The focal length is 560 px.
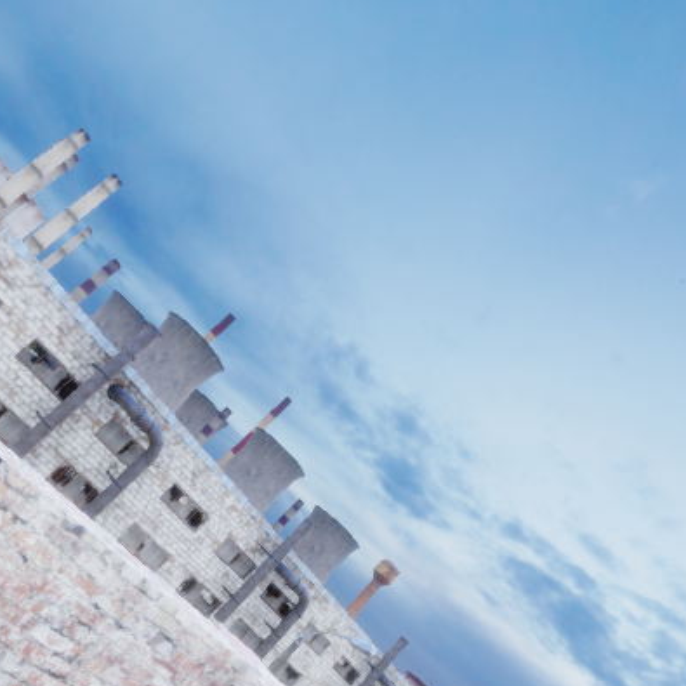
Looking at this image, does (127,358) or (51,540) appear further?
(127,358)

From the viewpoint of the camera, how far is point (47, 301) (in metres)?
19.4

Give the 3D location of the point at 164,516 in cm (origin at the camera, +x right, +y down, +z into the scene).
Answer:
(-838, 807, 2404)

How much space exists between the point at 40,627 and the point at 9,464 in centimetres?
83

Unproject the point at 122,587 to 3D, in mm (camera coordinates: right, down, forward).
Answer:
(-1102, 1217, 2518)

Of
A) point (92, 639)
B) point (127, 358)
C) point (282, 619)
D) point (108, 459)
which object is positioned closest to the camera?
point (92, 639)

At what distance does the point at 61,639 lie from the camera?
236 cm

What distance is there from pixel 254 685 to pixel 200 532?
24.5 metres

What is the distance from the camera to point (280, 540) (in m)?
28.4

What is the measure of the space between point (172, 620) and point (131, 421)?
66.2ft

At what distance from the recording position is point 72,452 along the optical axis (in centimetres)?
2084

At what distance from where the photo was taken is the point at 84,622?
2.42 metres

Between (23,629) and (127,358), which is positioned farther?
(127,358)

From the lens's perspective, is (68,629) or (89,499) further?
(89,499)

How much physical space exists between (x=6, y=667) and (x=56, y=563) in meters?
0.53

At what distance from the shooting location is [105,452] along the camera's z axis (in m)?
21.7

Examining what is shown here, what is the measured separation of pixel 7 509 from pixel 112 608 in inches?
30.5

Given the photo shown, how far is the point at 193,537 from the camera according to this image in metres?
25.3

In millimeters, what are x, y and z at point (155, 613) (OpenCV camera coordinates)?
(-987, 1416, 2663)

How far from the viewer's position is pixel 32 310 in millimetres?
19075

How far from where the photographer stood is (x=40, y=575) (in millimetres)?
2250

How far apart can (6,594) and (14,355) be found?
1990 centimetres

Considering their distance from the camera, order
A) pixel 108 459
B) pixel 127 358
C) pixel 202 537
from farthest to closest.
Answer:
pixel 202 537, pixel 108 459, pixel 127 358
